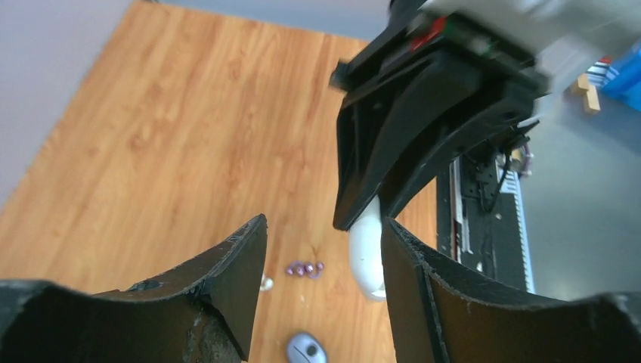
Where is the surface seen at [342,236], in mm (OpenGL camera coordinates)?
(28, -87, -550)

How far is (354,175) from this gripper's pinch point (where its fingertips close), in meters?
0.058

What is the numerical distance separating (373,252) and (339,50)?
643mm

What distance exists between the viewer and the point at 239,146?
0.604 meters

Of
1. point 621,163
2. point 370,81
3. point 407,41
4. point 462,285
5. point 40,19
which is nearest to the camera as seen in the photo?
point 462,285

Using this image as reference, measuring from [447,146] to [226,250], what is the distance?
0.410 feet

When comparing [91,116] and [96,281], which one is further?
[91,116]

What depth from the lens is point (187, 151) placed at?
58.9 cm

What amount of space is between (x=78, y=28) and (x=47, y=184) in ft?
0.973

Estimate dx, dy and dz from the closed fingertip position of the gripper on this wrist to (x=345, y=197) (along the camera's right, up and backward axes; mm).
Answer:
(13, 10, -53)

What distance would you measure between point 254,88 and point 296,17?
0.760 ft

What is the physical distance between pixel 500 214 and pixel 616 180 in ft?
0.940

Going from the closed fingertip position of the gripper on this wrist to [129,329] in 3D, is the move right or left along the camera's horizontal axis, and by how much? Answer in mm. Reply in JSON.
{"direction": "left", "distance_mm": 28}

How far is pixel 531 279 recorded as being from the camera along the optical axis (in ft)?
1.796

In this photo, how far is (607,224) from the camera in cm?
61.1

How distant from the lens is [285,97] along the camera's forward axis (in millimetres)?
663

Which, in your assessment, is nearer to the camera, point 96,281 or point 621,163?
point 96,281

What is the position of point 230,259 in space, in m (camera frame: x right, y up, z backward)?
(-0.027, -0.021, -0.093)

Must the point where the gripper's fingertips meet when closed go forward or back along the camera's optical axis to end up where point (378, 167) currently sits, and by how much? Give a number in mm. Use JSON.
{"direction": "forward", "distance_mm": 29}

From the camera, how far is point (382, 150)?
17.1cm

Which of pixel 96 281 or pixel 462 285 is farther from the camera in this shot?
pixel 96 281

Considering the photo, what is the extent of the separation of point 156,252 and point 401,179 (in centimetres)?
45.5

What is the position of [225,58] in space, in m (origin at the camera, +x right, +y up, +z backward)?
(-0.214, 0.268, -0.692)

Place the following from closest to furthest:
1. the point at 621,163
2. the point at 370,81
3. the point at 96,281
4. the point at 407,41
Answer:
the point at 407,41 < the point at 370,81 < the point at 96,281 < the point at 621,163

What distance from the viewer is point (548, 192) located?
62.8 cm

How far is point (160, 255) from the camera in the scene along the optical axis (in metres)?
0.506

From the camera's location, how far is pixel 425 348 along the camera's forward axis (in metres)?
0.080
